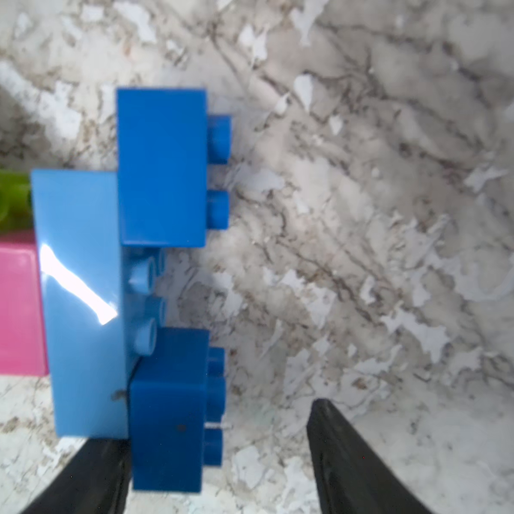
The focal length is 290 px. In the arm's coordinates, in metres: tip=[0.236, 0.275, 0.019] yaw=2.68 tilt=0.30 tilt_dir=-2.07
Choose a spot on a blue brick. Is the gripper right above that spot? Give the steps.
Blue brick: pixel (177, 382)
Where the gripper would land: (217, 420)
Gap right in the picture ~ -0.010 m
Gap up in the picture ~ 0.023 m
Picture right, in the arm's axes = (cos(yaw), sin(yaw)) = (cos(2.68), sin(2.68)) = (-0.895, 0.445)
Picture up, in the arm's axes = (-sin(yaw), cos(yaw)) = (-0.445, -0.895)
Move = gap right * picture right + gap up * picture up = -0.010 * (-0.895, 0.445) + 0.023 * (-0.445, -0.895) = (-0.001, -0.025) m
Target = tip + move = (0.236, 0.275) + (-0.001, -0.025) = (0.235, 0.250) m
Distance to move = sqrt((-0.001)**2 + (-0.025)**2) = 0.025 m
Lined up (within 0.02 m)? 0.025 >= 0.02, so no
